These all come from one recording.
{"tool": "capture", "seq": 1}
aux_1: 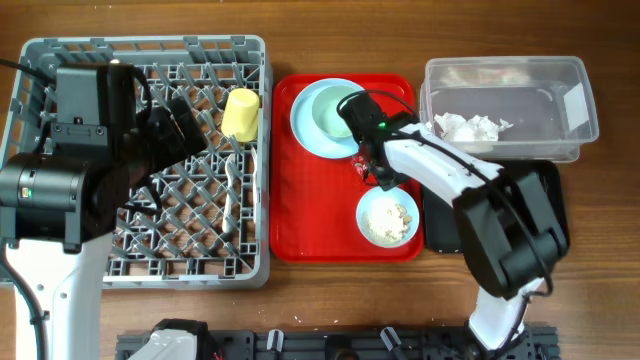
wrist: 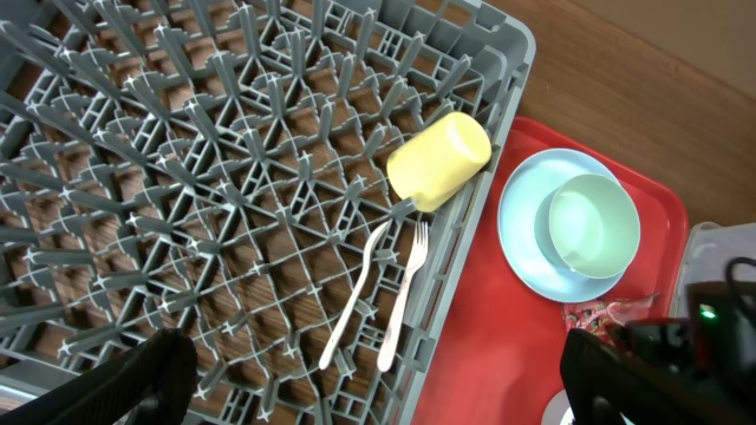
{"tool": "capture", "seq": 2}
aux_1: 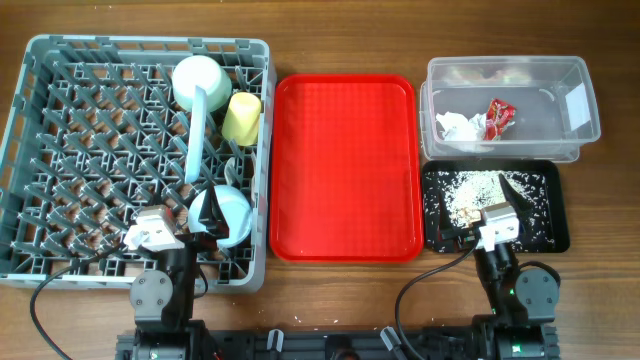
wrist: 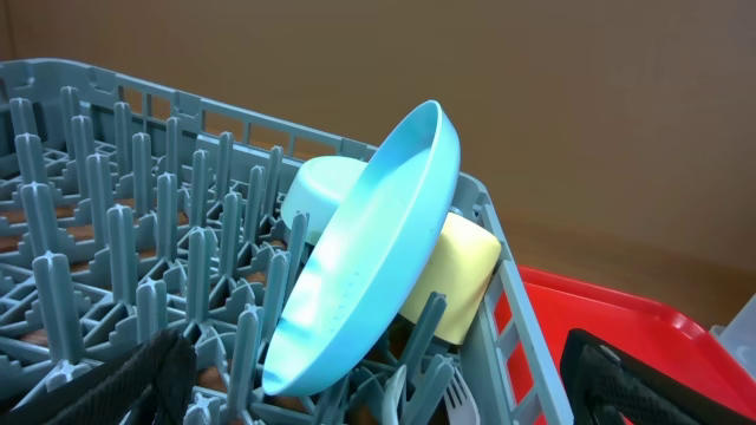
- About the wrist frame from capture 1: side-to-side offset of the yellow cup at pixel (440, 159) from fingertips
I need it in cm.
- Right: 5.6 cm.
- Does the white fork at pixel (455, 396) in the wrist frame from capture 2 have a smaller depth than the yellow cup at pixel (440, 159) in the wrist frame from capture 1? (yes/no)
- Yes.
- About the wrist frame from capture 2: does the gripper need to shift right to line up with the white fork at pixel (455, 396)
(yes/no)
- Yes.
